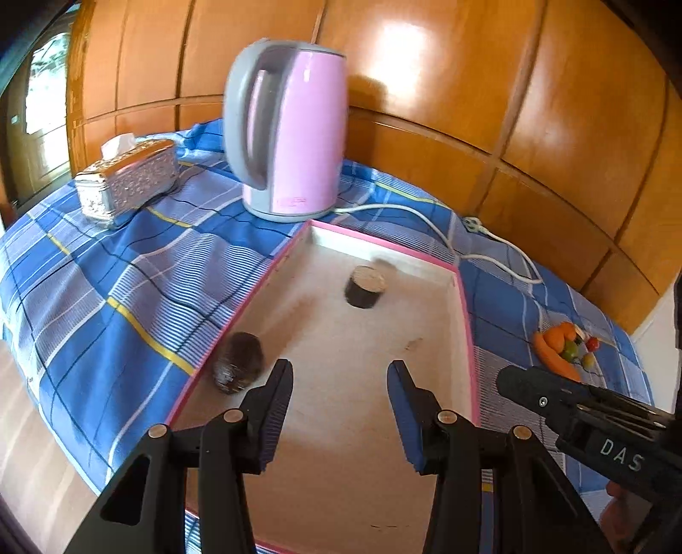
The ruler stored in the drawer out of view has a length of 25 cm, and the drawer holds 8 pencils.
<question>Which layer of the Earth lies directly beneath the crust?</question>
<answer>The mantle lies directly beneath the Earth's crust.</answer>
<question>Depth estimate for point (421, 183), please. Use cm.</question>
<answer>45.6cm</answer>
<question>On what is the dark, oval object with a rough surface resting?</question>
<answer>The dark, oval object is resting on the shallow tray with the pink rim.</answer>
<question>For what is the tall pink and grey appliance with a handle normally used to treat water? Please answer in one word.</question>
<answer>Boiling</answer>
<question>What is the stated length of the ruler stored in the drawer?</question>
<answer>The stated length of the ruler is 25 cm.</answer>
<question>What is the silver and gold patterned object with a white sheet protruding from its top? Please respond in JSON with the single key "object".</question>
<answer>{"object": "tissue box"}</answer>
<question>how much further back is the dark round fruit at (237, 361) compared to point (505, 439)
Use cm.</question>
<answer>8.5cm</answer>
